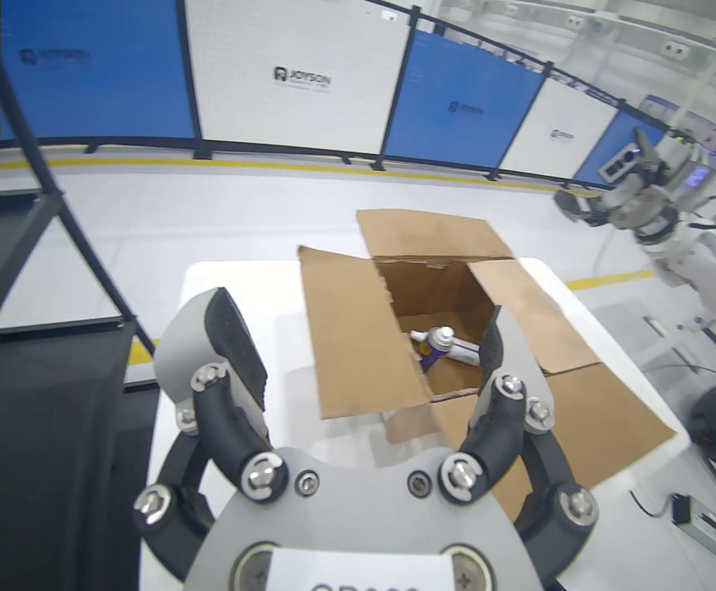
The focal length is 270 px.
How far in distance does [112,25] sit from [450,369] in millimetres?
2544

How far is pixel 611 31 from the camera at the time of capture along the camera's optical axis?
2.495 metres

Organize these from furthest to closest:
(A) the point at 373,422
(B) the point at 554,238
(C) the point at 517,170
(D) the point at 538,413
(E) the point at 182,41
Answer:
(C) the point at 517,170
(B) the point at 554,238
(E) the point at 182,41
(A) the point at 373,422
(D) the point at 538,413

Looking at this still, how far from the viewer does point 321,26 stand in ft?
5.478

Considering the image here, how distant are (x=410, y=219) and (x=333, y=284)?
0.244 metres

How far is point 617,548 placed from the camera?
14.14 inches

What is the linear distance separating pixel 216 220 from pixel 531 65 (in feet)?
9.328

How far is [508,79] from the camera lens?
216.7 cm

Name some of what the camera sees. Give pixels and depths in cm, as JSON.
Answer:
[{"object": "tube", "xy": [466, 350], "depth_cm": 49.0}]

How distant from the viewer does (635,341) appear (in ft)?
5.579

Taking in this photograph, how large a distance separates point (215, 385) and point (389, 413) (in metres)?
0.377

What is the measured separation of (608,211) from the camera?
359 millimetres

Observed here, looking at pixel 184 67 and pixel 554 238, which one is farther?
pixel 554 238

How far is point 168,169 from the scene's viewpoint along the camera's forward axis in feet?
6.106

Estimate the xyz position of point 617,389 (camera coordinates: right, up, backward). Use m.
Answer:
(0.335, -0.124, -0.330)

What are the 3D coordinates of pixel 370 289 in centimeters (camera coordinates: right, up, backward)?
(1.0, 1.0, -37.2)

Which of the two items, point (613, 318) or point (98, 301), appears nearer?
point (98, 301)

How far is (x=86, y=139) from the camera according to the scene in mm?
1745
